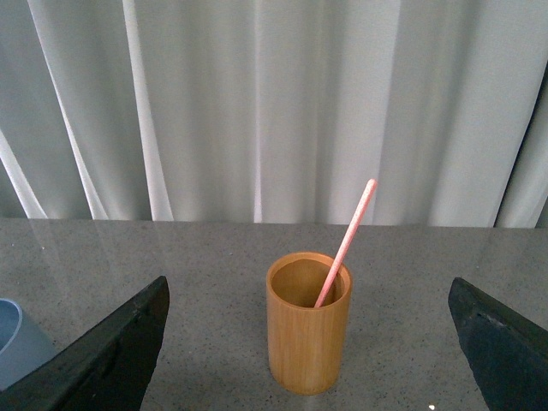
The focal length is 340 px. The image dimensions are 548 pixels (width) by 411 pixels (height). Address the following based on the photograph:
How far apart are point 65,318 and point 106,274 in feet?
0.300

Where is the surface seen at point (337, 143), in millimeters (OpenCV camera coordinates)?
(109, -114, 584)

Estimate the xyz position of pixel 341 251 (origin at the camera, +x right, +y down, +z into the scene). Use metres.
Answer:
(0.064, 0.040, 0.324)

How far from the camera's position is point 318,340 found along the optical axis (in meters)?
0.314

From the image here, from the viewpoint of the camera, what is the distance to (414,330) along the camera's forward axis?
433mm

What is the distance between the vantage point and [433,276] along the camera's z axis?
0.522 meters

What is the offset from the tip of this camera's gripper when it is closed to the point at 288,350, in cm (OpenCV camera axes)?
(0.7, 11.4, 22.9)

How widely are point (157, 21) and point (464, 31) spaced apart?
44.4 centimetres

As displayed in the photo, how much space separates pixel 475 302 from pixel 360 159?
51.5 centimetres

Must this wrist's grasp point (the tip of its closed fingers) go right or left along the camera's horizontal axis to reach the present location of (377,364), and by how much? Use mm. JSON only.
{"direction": "right", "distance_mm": 111}

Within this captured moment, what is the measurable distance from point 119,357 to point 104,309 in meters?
0.462

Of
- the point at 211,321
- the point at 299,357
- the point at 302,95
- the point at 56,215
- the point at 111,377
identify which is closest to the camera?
the point at 111,377

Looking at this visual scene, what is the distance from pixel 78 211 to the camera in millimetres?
699

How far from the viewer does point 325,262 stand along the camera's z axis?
13.96 inches

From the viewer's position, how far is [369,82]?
512 mm

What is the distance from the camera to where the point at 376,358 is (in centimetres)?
39.8

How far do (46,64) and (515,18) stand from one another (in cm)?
67.8

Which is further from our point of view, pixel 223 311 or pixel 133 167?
pixel 133 167

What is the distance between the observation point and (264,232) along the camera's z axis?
631 millimetres

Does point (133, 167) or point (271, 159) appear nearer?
point (271, 159)

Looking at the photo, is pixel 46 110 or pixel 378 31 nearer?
pixel 378 31

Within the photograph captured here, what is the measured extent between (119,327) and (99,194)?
0.645m

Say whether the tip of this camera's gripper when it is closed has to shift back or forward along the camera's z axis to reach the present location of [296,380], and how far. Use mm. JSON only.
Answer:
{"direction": "forward", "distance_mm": 249}

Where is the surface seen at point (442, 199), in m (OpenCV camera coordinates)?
(0.311, -0.020, 0.627)

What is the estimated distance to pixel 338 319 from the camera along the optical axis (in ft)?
1.026

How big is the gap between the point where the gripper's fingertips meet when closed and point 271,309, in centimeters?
23.5

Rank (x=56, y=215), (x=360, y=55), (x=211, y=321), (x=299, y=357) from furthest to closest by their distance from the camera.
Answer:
(x=56, y=215)
(x=360, y=55)
(x=211, y=321)
(x=299, y=357)
